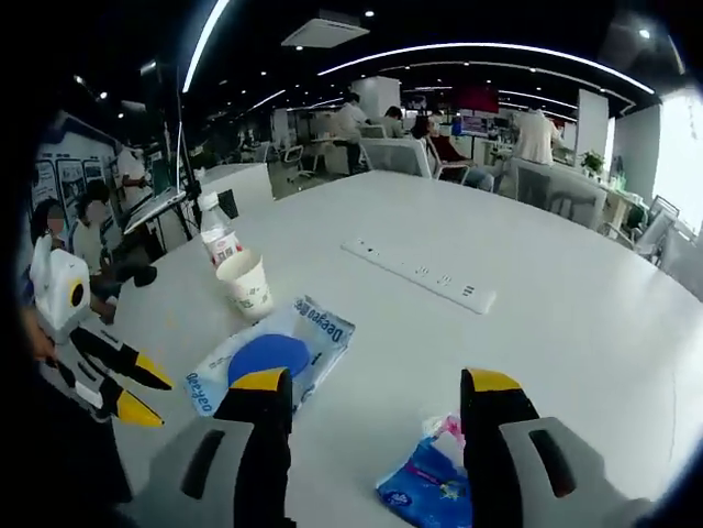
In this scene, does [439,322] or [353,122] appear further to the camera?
[353,122]

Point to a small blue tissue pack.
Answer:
[435, 480]

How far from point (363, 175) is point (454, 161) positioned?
1802 mm

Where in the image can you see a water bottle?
(218, 237)

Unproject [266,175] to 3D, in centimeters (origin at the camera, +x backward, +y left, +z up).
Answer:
(-190.0, 98.1, 87.4)

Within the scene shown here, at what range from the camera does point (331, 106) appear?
469.4 centimetres

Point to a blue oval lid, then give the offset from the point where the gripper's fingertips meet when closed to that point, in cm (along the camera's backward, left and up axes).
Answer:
(270,354), offset (-12.3, 13.3, -4.9)

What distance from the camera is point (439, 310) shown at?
321 mm

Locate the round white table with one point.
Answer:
[571,319]

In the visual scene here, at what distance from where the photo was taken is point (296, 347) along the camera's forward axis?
262mm

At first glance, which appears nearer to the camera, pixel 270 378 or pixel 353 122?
pixel 270 378

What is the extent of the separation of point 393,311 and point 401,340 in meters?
0.05

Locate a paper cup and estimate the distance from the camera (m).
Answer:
[246,284], 0.277 m

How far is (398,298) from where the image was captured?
1.135 ft

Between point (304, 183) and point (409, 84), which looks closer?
point (304, 183)

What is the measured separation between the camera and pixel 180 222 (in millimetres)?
1289

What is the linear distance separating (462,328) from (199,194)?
102.4 cm

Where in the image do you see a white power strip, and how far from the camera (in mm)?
(423, 274), 391 mm

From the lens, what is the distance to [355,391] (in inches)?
9.00

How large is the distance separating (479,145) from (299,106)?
4.25 m

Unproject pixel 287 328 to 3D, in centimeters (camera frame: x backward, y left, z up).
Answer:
(-29.0, 11.2, -7.9)

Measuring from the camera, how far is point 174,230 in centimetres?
138.7

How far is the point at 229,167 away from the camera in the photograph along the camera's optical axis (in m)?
2.28
